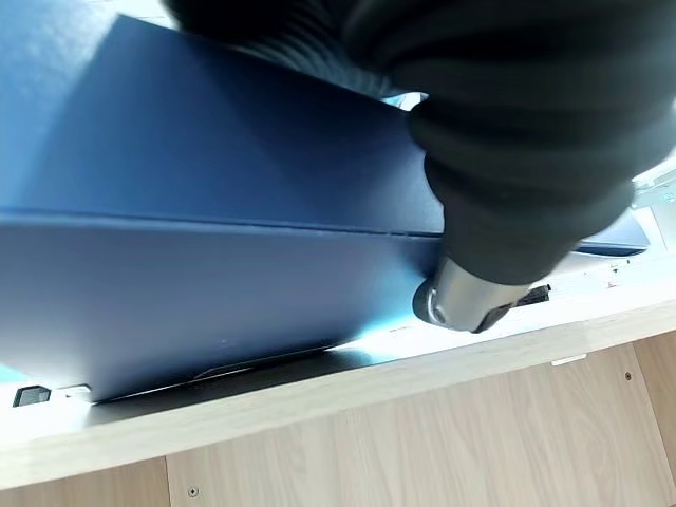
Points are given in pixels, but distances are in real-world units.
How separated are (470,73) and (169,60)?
0.059m

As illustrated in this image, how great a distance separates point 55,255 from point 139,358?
0.207 feet

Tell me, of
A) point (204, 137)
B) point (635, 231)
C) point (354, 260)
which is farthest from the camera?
point (635, 231)

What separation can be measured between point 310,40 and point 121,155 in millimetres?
53

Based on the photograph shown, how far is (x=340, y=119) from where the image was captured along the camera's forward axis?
0.096 m

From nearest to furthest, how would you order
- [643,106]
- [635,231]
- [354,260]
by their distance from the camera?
[643,106] < [354,260] < [635,231]

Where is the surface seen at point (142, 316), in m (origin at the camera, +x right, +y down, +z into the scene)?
(-0.053, 0.012, 0.086)

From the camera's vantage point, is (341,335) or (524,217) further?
(341,335)

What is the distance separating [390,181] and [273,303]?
52 millimetres

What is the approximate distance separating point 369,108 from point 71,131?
7.6cm

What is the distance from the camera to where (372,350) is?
6.95 inches

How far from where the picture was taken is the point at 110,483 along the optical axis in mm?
303

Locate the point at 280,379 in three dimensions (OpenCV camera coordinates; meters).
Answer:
(-0.030, 0.050, 0.151)

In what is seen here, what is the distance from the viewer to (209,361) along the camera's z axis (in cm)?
13.9

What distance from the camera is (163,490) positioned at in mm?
388

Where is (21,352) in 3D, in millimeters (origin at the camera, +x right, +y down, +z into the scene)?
(-86, 21, 86)

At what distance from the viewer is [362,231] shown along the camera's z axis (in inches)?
3.33

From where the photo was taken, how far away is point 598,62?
43 millimetres

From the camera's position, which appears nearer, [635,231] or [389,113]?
[389,113]

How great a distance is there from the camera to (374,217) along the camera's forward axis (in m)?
0.088

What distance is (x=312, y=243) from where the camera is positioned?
0.271 feet

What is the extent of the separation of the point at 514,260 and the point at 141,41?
0.303ft

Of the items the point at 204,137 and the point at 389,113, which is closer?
the point at 204,137
